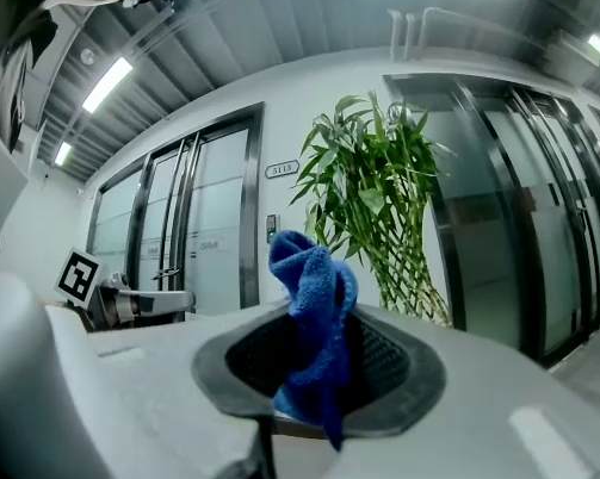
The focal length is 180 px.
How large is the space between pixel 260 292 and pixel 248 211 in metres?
0.56

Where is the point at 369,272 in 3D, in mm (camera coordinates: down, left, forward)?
(190, -380, 956)

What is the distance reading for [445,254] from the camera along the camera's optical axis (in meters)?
0.84

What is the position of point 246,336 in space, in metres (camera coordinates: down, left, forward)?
(0.040, 0.022, 0.071)

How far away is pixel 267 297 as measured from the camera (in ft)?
3.68

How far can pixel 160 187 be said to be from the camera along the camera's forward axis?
1.78 metres

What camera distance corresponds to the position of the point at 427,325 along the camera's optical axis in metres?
0.07

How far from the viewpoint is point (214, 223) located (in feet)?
4.71

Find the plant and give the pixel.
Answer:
[388,197]

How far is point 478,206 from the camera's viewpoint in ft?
2.76

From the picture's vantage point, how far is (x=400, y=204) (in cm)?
51.6

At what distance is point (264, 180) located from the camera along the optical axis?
127.0 centimetres

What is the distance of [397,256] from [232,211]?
123.7 cm

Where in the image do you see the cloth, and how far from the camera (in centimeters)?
(313, 322), 8.4 centimeters

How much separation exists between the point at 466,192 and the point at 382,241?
0.94m

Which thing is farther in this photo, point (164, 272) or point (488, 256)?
point (164, 272)

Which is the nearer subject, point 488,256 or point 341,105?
point 341,105

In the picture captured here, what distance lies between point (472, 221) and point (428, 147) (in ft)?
2.41

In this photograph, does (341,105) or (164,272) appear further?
(164,272)
